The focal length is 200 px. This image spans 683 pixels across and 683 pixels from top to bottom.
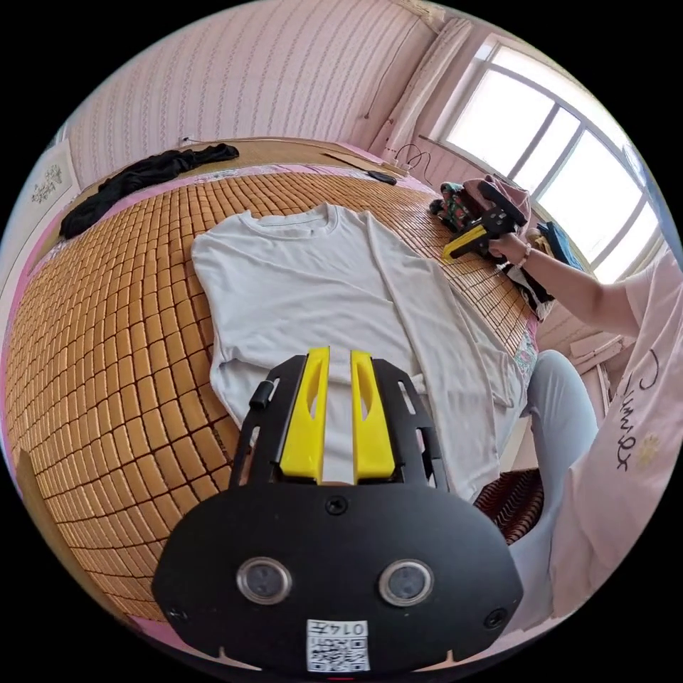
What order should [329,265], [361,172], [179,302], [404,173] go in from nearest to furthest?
[179,302] < [329,265] < [361,172] < [404,173]

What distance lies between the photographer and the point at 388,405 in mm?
84

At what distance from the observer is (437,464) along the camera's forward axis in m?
0.062

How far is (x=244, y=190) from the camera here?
1.382 feet

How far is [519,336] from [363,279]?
52.7 cm

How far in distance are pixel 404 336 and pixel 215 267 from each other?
316mm

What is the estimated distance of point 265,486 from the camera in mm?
49

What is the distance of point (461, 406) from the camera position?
27.7cm

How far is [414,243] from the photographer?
50.6cm

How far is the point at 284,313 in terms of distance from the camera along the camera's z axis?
26.1cm

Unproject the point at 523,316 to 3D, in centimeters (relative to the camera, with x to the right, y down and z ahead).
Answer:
(66.5, -11.6, 56.1)

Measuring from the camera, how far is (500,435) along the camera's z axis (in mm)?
291

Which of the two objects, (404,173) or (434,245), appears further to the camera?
(404,173)

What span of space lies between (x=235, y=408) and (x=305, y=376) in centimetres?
13.7

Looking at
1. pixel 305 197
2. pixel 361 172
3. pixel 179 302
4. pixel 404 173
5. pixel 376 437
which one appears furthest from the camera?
pixel 404 173

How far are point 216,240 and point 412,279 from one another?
385 mm

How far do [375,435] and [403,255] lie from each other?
46.7 cm

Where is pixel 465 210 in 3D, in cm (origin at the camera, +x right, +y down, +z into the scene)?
(48.6, -54.9, 60.0)

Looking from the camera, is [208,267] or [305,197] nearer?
[208,267]

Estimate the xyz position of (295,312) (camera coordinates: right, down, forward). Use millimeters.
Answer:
(-67, -49, 267)

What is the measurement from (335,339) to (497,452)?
342 millimetres

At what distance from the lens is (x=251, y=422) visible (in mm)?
74
